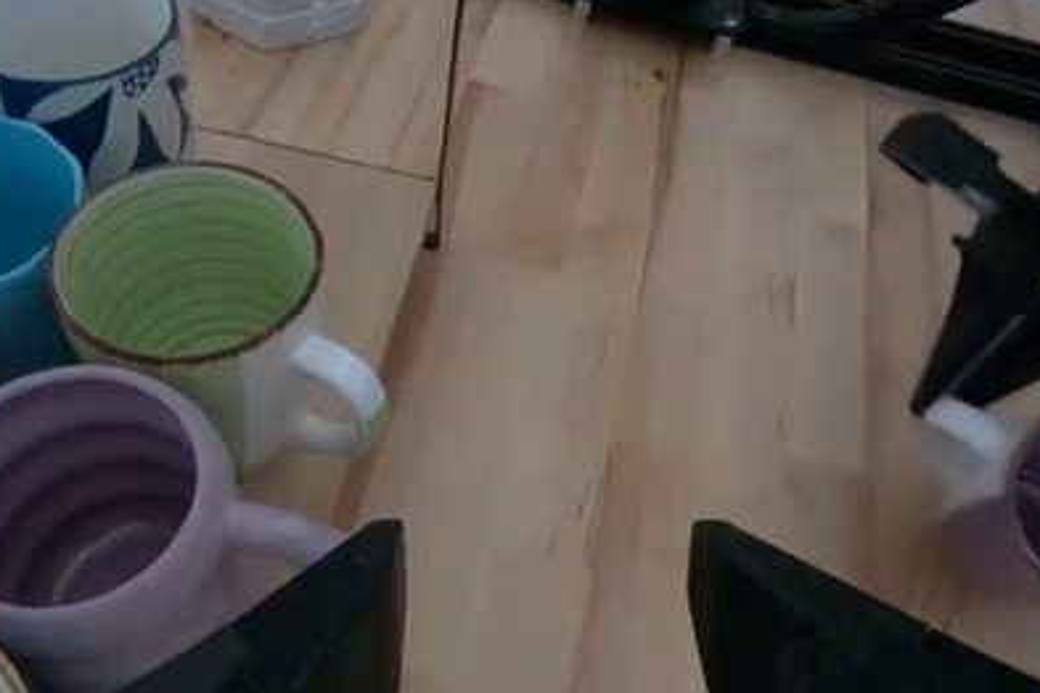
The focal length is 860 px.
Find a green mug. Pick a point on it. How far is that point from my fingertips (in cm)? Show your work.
Where the fingertips would meet: at (561, 567), depth ~ 11.0 cm
Green mug: at (186, 276), depth ~ 31.2 cm
Forward = object depth - fingertip depth = 31.2 - 11.0 = 20.2 cm
Right of the fingertips ~ -11.8 cm
Down from the fingertips ~ -7.1 cm
Straight-line distance = sqrt(forward**2 + right**2 + down**2) = sqrt(20.2**2 + (-11.8)**2 + (-7.1)**2) = 24.4 cm
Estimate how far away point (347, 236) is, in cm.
43.4
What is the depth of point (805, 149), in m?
0.593
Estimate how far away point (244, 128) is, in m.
0.533
